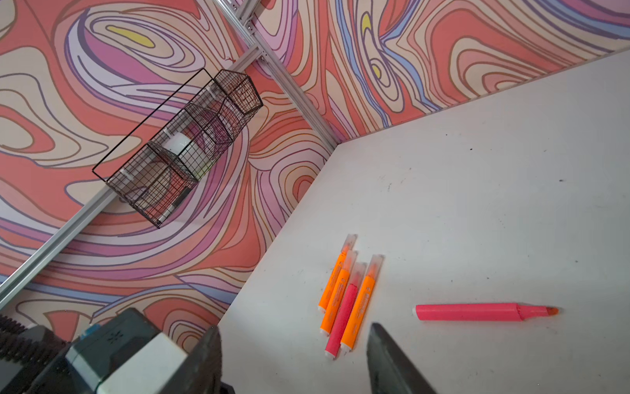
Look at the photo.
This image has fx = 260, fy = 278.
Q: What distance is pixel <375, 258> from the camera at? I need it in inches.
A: 16.4 in
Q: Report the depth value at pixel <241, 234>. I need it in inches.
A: 28.6 in
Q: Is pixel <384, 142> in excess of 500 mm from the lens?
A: yes
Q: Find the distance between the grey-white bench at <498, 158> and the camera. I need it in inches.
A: 15.9 in
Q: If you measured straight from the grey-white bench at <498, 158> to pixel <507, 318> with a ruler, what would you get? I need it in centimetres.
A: 22.7 cm
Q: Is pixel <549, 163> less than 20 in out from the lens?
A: yes
